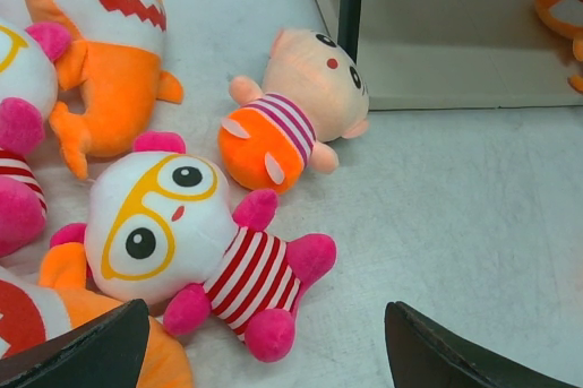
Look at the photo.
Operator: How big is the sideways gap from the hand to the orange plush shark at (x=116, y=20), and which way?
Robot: left by 0.136 metres
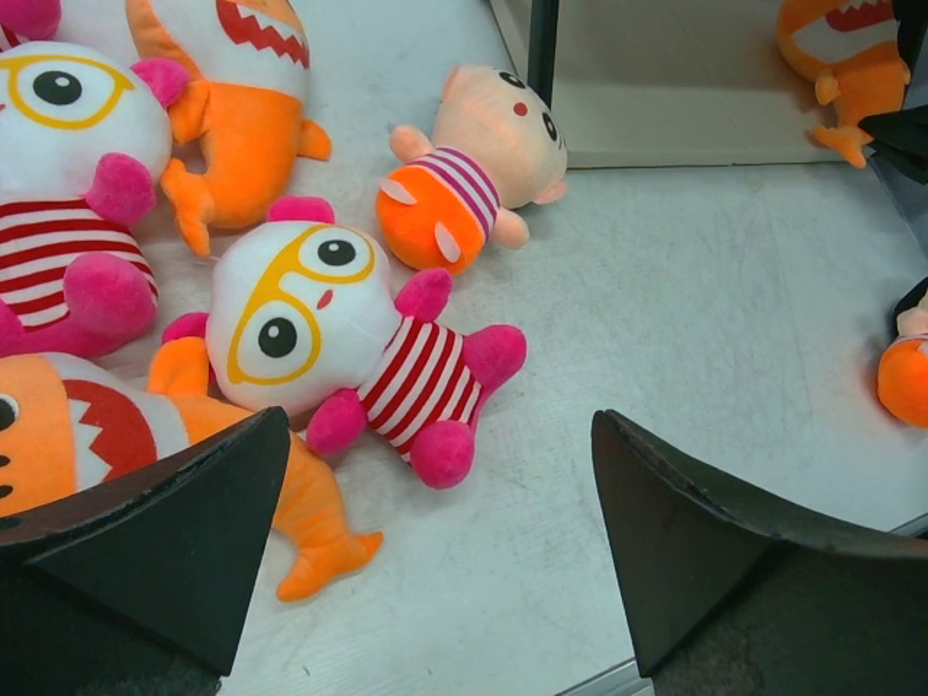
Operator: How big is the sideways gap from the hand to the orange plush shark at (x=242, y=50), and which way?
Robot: left by 0.140 metres
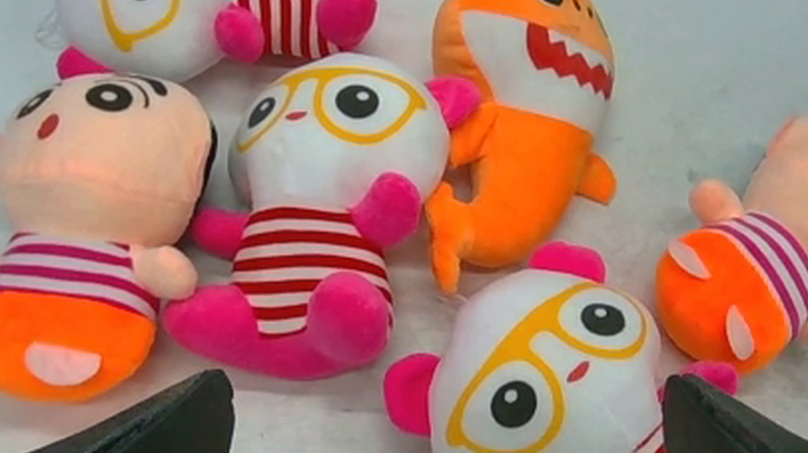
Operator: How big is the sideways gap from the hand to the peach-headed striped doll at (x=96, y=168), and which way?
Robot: left by 0.174 metres
